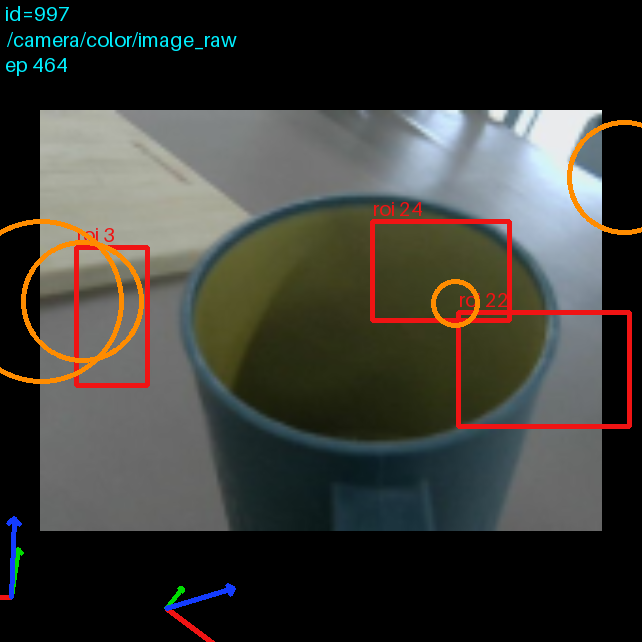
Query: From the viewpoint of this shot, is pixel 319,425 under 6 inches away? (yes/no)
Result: No
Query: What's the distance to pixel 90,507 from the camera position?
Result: 11.3 inches
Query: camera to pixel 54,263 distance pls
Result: 15.3 inches
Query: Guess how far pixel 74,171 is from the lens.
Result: 19.5 inches
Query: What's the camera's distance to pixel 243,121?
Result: 31.4 inches
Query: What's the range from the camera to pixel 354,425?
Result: 8.4 inches
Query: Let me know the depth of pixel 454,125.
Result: 48.2 inches
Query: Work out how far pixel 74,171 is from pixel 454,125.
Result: 34.2 inches
